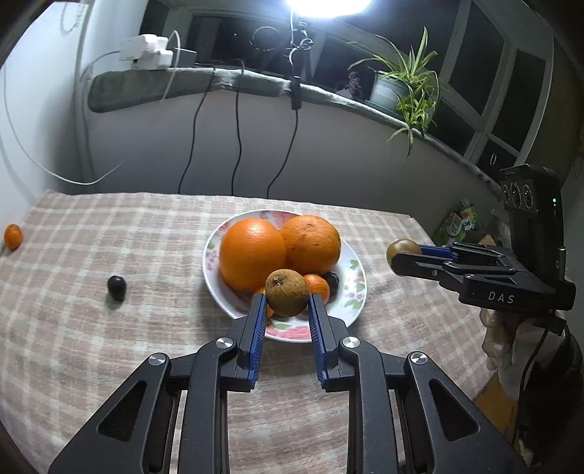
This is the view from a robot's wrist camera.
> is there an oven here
No
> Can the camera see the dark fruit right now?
Yes
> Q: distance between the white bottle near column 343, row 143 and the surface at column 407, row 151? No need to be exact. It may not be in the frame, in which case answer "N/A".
N/A
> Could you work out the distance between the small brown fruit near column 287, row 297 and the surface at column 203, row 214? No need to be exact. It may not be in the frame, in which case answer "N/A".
It comes to 0.24 metres.
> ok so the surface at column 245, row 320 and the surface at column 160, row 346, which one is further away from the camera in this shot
The surface at column 160, row 346 sits farther back.
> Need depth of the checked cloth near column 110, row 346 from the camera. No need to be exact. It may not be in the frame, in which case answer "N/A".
0.14 metres or so.
